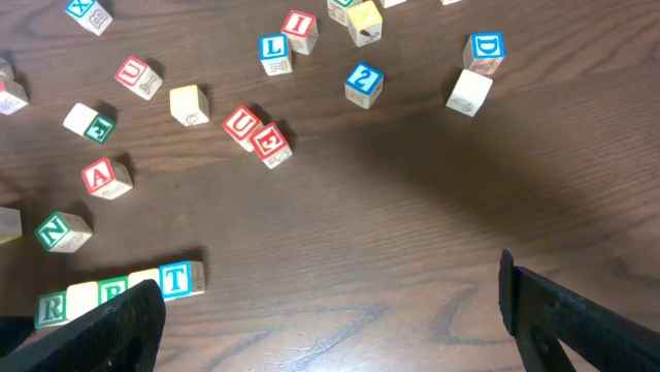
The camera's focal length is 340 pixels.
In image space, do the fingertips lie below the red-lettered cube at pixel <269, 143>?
Yes.
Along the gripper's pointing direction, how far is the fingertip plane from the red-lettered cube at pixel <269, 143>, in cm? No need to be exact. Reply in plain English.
24 cm ahead.
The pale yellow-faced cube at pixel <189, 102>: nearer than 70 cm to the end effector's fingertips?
yes
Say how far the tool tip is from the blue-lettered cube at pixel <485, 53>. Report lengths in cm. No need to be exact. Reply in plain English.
That's about 33 cm.
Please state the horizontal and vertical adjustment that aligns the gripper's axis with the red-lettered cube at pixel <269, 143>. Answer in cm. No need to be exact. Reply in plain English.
It's 6 cm left and 3 cm down.
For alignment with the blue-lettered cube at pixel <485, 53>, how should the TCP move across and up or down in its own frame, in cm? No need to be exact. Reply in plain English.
Shift 16 cm right and 5 cm up.
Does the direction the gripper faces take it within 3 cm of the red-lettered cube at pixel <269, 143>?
no
